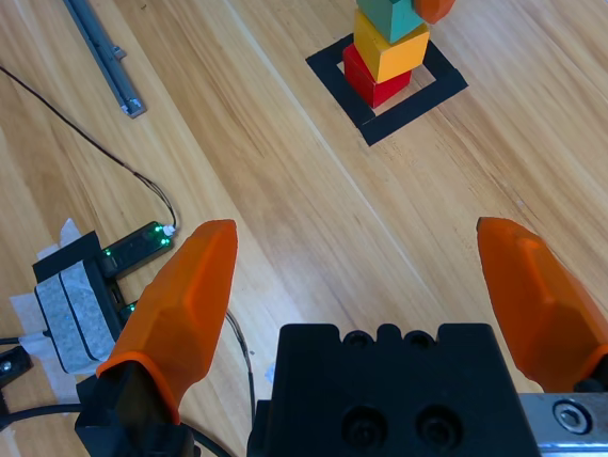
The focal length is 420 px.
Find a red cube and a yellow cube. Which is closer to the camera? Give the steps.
Red cube: pixel (376, 93), depth ≈ 33.3 cm
Yellow cube: pixel (387, 61), depth ≈ 29.2 cm
Comparison: 29.2 < 33.3
Answer: yellow cube
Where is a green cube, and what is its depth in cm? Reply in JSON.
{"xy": [385, 0], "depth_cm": 23.9}
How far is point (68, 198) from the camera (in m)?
0.35
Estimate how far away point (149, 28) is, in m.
0.39
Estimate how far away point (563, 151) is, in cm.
33.9
